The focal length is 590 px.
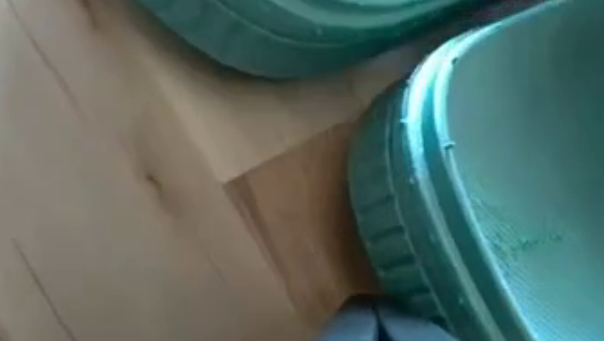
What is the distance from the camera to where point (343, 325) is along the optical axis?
0.288 feet

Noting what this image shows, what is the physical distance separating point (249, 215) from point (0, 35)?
0.051 m

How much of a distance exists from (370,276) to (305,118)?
0.037 metres

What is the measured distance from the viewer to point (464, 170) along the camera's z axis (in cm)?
11.6

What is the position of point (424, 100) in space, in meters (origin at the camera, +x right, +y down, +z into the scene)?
(0.024, -0.013, 0.113)

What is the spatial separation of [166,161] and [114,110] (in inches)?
0.49

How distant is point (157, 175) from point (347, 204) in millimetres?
41

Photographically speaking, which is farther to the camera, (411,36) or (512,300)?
(411,36)

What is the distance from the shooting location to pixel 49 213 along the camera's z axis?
0.093 metres

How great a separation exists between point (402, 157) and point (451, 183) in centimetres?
1.0

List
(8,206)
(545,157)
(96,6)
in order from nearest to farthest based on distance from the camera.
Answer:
(8,206)
(96,6)
(545,157)

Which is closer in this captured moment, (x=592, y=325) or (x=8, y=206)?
(x=8, y=206)

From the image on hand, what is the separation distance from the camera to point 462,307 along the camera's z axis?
10.1 centimetres

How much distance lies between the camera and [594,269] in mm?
128

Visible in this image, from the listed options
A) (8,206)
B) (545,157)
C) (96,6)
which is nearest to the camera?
(8,206)

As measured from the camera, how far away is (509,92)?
129 millimetres

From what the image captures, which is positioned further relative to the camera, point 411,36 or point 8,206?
point 411,36

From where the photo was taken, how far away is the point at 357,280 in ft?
0.392

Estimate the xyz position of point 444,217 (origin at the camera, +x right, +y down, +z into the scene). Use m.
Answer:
(0.025, 0.008, 0.103)

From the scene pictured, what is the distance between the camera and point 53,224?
9.2cm

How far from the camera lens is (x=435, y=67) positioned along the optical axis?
0.117 meters

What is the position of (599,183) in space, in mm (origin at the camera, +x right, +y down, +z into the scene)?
(73, 3, 140)

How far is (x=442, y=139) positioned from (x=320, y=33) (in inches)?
1.14
